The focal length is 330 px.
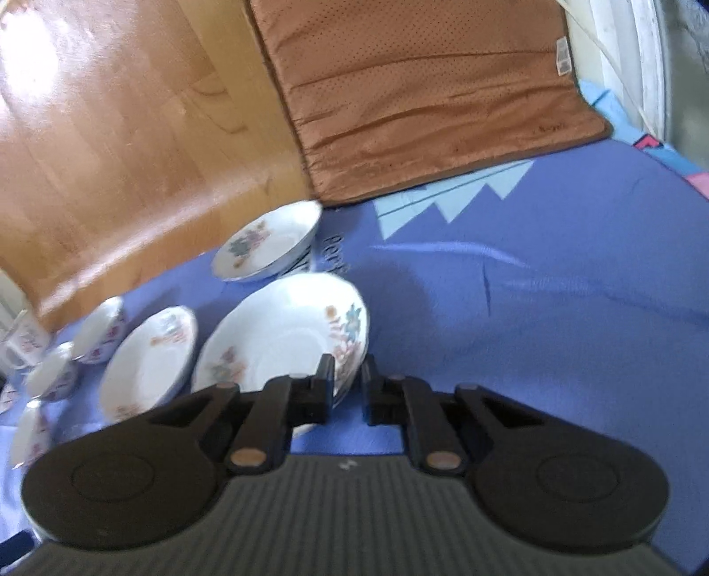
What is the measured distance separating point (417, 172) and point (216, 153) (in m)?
0.249

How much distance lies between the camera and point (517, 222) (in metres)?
0.211

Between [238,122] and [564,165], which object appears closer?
[564,165]

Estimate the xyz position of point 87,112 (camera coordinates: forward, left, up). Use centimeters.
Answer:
(29.6, 34.6, 23.1)

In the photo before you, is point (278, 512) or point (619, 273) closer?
point (278, 512)

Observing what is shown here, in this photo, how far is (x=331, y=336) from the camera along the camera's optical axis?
7.62 inches

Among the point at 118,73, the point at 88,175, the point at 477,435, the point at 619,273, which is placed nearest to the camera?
the point at 477,435

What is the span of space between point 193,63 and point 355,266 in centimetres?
30.6

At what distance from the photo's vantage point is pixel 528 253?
0.184 m

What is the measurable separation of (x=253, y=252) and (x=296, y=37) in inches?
9.28

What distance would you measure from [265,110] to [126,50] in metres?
0.207

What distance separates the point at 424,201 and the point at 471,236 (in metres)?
0.074

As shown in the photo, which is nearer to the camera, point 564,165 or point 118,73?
point 564,165

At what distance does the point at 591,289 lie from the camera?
145mm

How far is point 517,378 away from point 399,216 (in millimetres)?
178

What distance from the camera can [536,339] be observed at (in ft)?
0.469

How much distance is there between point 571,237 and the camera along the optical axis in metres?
0.179

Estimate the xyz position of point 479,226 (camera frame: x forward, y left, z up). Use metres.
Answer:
(0.224, -0.097, 0.042)

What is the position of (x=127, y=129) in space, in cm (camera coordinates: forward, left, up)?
(32.9, 28.4, 20.3)

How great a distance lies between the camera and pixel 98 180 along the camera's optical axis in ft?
1.209

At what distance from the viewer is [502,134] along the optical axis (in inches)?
12.00

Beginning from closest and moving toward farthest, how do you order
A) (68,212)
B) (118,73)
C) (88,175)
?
1. (118,73)
2. (88,175)
3. (68,212)

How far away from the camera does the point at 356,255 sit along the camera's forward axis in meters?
0.256
